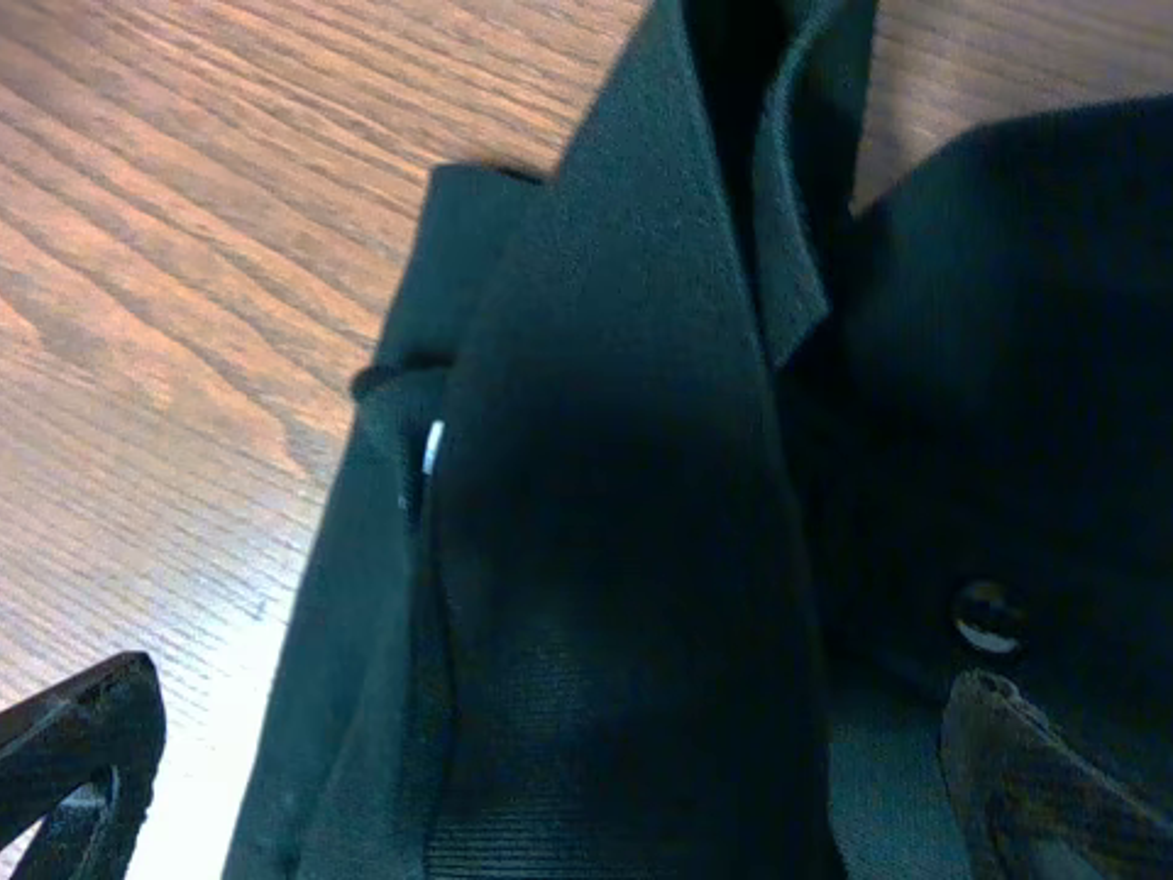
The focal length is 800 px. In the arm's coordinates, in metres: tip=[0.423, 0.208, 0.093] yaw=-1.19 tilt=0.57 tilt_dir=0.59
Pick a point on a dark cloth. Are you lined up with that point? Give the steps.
Dark cloth: pixel (800, 411)
Spot straight below the gripper: (578, 680)
Error right in the image ≈ 0.044 m
Error up in the image ≈ 0.050 m
Image right, in the arm's axes = (cos(yaw), sin(yaw)) = (cos(-1.19), sin(-1.19)) = (0.372, -0.928)
Image up, in the arm's axes = (-sin(yaw), cos(yaw)) = (0.928, 0.372)
Move = error right · image right + error up · image up = 0.044 · (0.372, -0.928) + 0.050 · (0.928, 0.372) = (0.063, -0.022) m
Goal = tip + move = (0.423, 0.208) + (0.063, -0.022) = (0.486, 0.186) m
Length of the move = √(0.063² + (-0.022)²) = 0.067 m
Lined up (within 0.02 m)? 0.067 ≥ 0.02, so no
